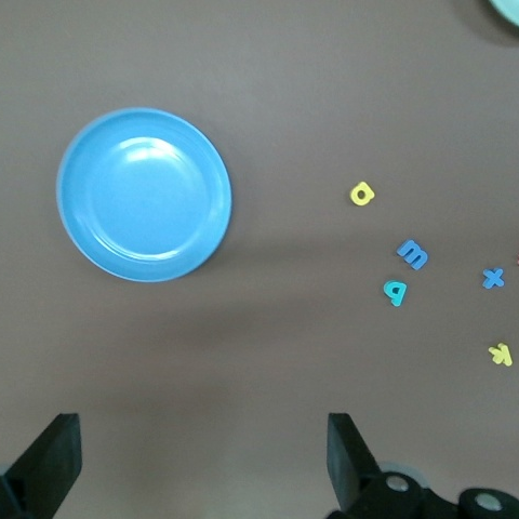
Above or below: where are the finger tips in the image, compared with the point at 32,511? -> above
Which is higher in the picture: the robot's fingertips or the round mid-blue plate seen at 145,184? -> the round mid-blue plate seen at 145,184
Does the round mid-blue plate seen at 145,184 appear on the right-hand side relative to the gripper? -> no
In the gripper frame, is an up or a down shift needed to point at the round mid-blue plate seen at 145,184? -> up
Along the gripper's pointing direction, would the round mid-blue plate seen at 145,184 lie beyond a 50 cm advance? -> no
